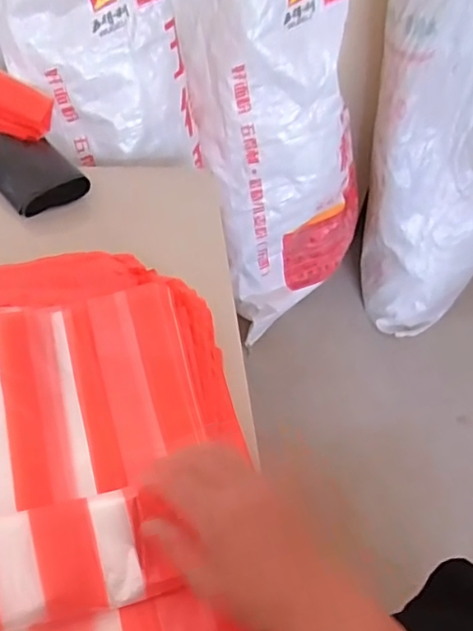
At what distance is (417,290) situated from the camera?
4.081ft

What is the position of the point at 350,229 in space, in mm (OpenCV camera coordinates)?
(217, -156, 1226)

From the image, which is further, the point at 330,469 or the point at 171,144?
the point at 330,469

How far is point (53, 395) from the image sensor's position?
492 mm

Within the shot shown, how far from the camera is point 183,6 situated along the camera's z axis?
3.137 ft

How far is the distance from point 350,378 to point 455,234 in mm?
326

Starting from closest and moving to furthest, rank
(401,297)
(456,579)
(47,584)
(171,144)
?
(47,584), (456,579), (171,144), (401,297)

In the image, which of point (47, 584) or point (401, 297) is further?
point (401, 297)

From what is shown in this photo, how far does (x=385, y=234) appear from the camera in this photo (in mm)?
1195

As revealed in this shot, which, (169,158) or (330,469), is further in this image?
(330,469)

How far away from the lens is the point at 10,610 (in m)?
0.34

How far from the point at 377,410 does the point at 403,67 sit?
0.59m

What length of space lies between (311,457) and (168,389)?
2.328 ft

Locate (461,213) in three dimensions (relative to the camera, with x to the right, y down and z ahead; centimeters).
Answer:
(40.0, -16.8, 117.3)

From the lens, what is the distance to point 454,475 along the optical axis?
1078 millimetres

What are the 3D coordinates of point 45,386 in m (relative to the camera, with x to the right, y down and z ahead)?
(-0.182, 0.068, 0.494)

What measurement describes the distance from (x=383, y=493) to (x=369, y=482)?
33 millimetres

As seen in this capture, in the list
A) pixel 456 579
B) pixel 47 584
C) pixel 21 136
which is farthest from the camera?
pixel 21 136

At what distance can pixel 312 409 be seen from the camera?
46.34 inches

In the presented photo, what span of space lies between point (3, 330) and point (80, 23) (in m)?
0.49

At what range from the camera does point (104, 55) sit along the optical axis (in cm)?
81.8

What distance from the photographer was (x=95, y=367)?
1.687 ft

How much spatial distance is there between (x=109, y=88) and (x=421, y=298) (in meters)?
0.77
